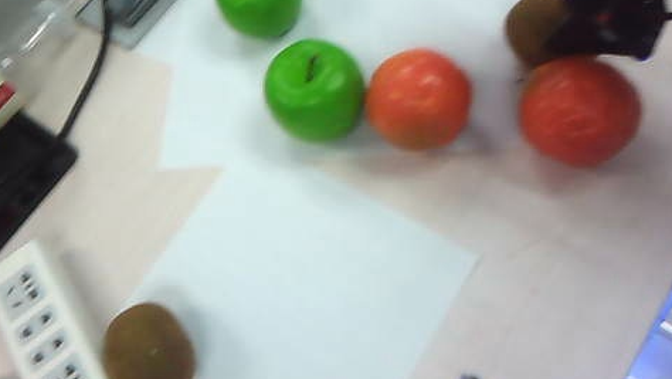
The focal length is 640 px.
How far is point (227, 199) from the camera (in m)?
0.532
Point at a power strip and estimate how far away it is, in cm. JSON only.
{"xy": [40, 317], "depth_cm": 48.7}
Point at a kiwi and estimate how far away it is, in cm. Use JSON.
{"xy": [148, 352], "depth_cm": 43.3}
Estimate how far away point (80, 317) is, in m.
0.487
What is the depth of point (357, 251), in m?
0.482
